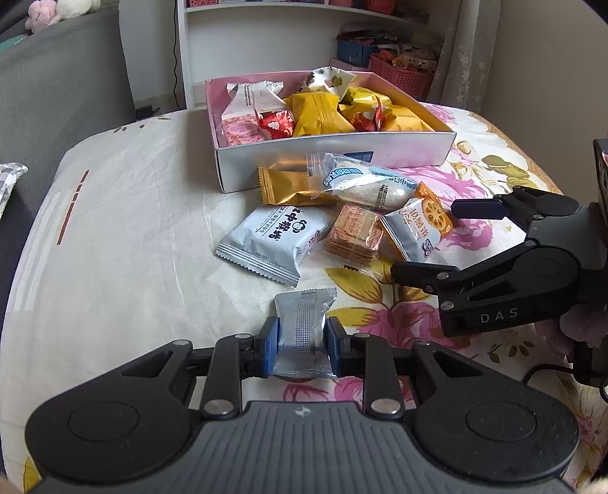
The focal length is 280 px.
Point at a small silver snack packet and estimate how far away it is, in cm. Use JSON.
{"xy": [304, 323], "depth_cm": 14.4}
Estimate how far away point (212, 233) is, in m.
0.207
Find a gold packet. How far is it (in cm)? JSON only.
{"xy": [285, 186], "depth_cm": 21.6}
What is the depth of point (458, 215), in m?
0.227
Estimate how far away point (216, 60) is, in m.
0.904
